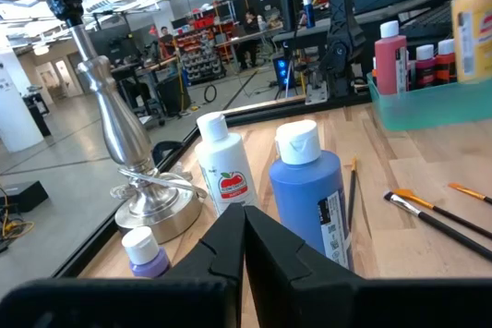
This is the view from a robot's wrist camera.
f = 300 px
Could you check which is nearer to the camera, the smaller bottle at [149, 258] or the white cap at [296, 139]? the white cap
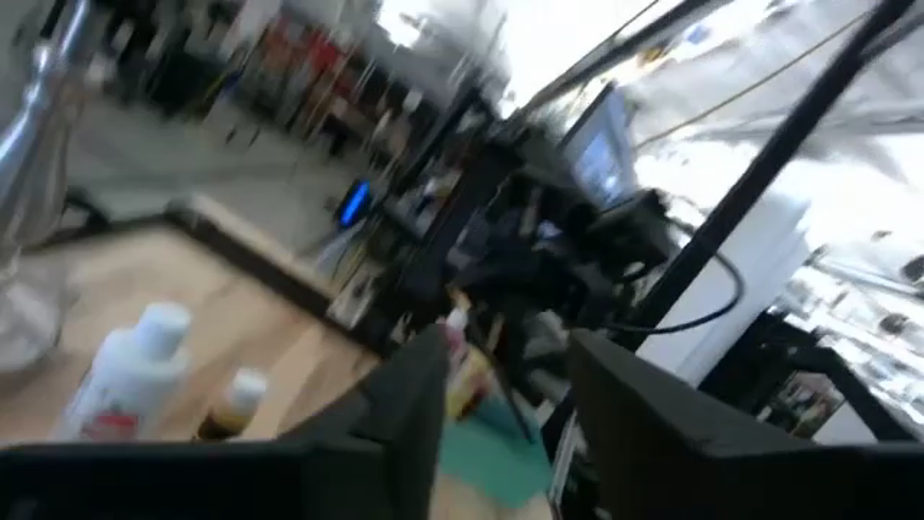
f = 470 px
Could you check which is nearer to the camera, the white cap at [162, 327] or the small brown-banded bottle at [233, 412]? the white cap
